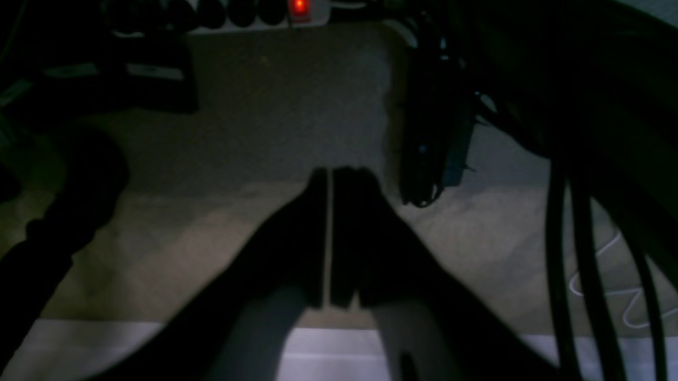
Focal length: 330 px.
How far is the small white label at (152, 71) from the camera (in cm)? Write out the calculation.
Physical span ≈ 9.2 cm
Edge pixels: (126, 68), (182, 75)
Span in pixels = √((182 - 126)² + (75 - 68)²) = 56 px
Depth = focal length × physical span / span in pixels = 330 × 9.2 / 56 = 54.2 cm
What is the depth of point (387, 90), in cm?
63.7
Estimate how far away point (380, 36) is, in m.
0.581
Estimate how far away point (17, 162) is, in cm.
77.2
